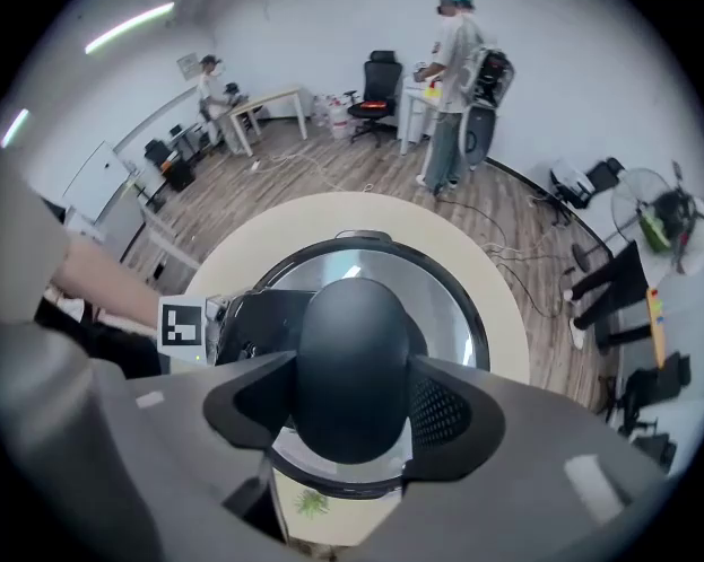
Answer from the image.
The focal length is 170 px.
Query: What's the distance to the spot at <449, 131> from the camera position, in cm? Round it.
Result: I'd say 99 centimeters.
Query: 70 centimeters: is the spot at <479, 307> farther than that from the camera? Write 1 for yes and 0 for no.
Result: 0
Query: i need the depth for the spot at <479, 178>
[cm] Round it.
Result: It's 161 centimeters away.
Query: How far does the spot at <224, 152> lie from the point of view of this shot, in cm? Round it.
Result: Somewhere near 243 centimeters.
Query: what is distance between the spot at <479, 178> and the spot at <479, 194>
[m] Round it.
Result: I'd say 0.35 meters.
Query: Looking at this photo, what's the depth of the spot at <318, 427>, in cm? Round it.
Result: That's 8 centimeters.
